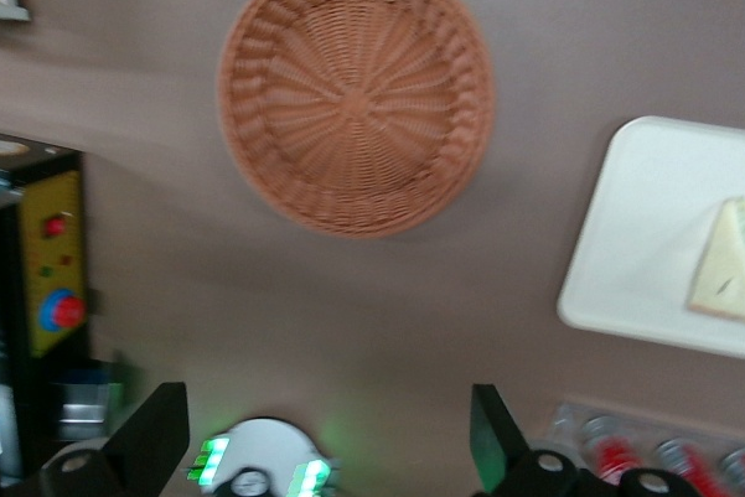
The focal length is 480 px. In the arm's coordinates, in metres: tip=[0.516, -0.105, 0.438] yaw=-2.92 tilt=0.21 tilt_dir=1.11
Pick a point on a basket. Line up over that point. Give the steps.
Basket: at (355, 91)
Spot straight below the gripper: (404, 164)
Offset right in the image: about -0.056 m
Offset up in the image: about 0.082 m
Image right, in the arm's axes = (cos(yaw), sin(yaw)) = (cos(-2.92), sin(-2.92)) = (-0.976, -0.220)
Image up, in the arm's axes = (-sin(yaw), cos(yaw)) = (0.220, -0.976)
Move = offset right * image right + offset up * image up = -0.056 * (-0.976, -0.220) + 0.082 * (0.220, -0.976) = (0.073, -0.068) m
Goal = tip + move = (0.516, -0.105) + (0.073, -0.068) = (0.589, -0.173) m
Length of the move = sqrt(0.073^2 + (-0.068)^2) = 0.100 m
Lined up already (within 0.02 m)? 0.100 >= 0.02, so no
